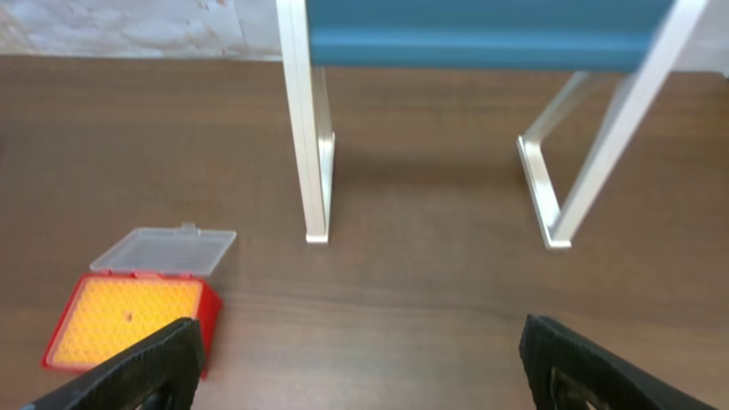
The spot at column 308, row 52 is 22.2 centimetres above the work surface.
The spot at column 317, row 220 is 4.0 centimetres above the work surface.
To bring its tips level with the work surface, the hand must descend 30.3 centimetres.
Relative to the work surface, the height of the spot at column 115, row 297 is 6.0 centimetres.
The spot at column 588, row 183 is 10.2 centimetres above the work surface.
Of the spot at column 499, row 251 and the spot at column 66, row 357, the spot at column 66, row 357 is higher.
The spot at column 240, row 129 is 0.0 centimetres above the work surface.
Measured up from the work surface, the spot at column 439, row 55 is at 21.8 centimetres.
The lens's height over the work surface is 40.3 centimetres.
